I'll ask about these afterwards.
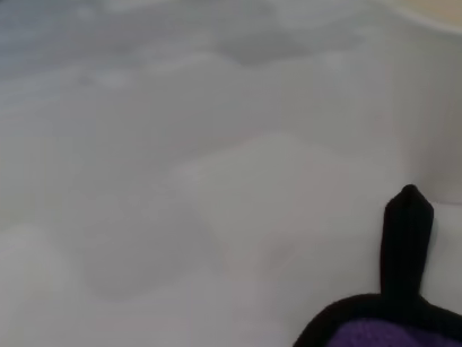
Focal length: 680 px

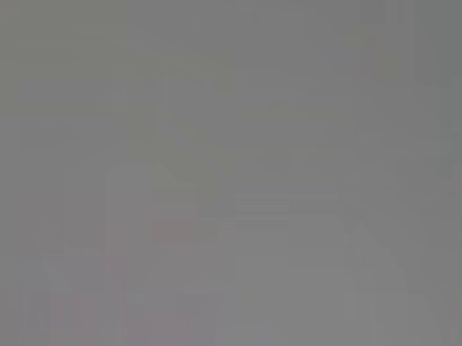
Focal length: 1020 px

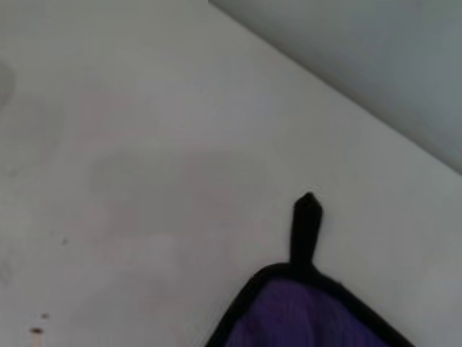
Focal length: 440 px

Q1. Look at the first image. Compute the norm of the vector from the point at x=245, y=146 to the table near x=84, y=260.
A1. 0.087 meters

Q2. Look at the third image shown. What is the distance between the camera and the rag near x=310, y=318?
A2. 0.261 meters

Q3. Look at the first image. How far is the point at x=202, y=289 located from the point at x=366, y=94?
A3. 0.129 meters

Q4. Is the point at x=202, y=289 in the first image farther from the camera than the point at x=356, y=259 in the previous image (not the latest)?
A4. Nope

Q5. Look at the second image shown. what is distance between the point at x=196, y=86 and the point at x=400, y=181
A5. 0.097 meters

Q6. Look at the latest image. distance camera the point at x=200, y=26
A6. 0.384 meters

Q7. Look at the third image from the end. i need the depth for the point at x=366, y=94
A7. 0.324 meters

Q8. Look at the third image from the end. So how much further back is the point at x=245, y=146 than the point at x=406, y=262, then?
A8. 0.055 meters

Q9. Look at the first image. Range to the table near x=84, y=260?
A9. 0.274 meters

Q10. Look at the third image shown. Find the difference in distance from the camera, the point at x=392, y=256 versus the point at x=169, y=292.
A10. 0.046 meters

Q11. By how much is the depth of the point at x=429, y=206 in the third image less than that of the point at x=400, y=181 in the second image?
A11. 0.089 meters

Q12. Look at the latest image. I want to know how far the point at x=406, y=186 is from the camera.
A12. 0.337 meters

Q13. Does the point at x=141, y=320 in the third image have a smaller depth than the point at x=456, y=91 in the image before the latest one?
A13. Yep

